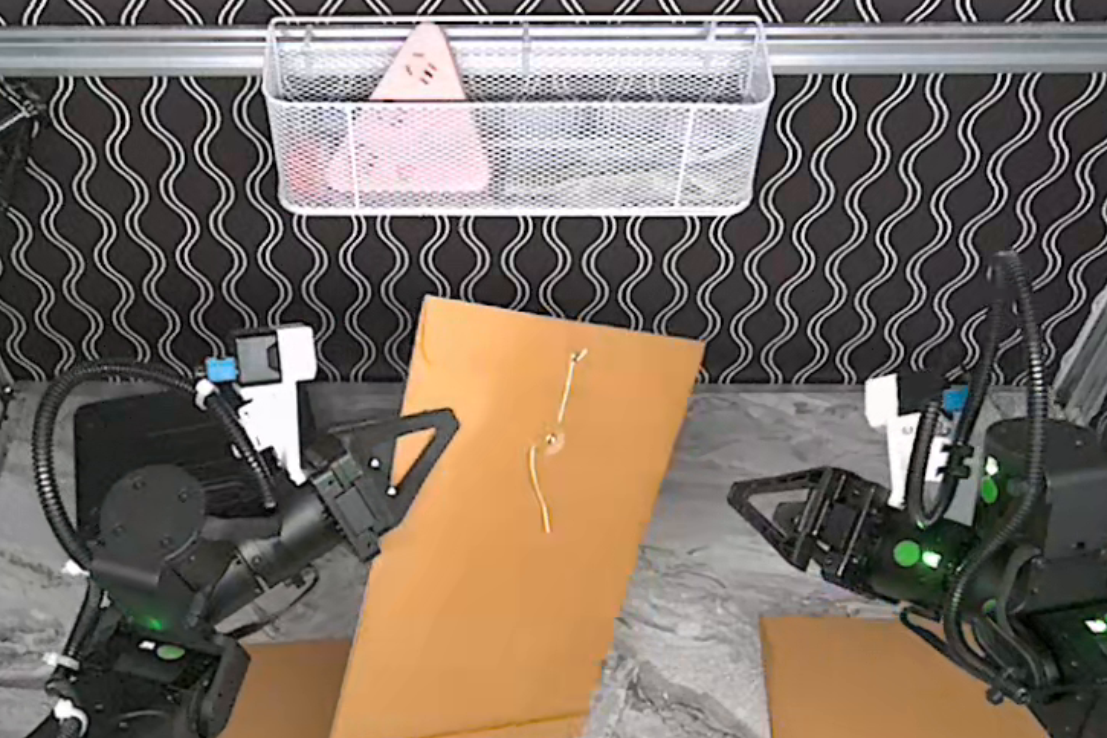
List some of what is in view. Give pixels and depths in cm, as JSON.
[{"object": "white wire mesh basket", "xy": [684, 123], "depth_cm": 87.2}, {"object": "pink triangular board", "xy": [416, 135], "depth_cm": 87.9}]
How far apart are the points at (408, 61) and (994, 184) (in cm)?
57.1
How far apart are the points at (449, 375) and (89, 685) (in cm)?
27.7
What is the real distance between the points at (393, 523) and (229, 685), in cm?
13.6
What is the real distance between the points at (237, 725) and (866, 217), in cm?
79.4
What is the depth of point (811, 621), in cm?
105.2
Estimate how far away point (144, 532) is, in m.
0.596
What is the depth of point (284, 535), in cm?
67.2
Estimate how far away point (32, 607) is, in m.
1.055
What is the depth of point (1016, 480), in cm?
58.6
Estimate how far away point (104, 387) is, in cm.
125.4
